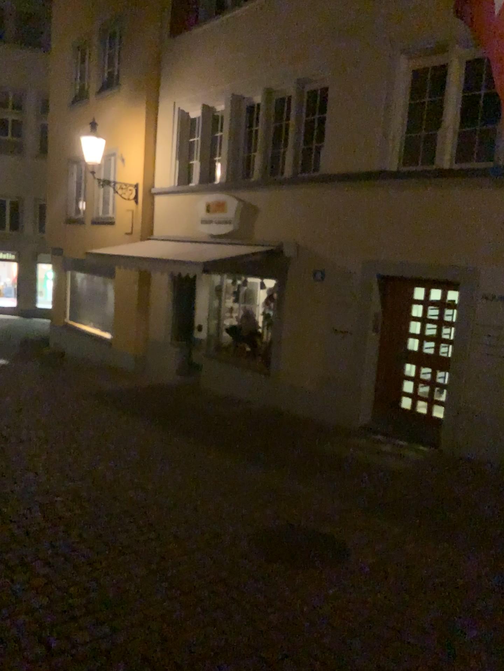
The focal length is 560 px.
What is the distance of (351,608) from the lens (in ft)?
10.5

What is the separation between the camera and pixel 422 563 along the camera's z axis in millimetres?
3832

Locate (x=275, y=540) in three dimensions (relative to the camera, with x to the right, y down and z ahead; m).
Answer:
(0.18, 1.52, 4.03)

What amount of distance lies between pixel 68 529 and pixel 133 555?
2.01 ft

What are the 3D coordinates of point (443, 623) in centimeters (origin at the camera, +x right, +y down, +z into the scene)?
(107, 164, 312)

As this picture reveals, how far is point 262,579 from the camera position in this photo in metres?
3.44

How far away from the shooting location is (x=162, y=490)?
4852mm

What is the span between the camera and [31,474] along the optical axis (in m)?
4.99

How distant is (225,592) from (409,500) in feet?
7.66

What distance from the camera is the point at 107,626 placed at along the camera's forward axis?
2.83 meters

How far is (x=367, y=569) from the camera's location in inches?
145

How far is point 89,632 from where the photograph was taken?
2.78 metres

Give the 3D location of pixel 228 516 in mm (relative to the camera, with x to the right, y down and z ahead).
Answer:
(-176, 1468, 4391)

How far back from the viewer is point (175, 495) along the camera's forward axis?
475 cm
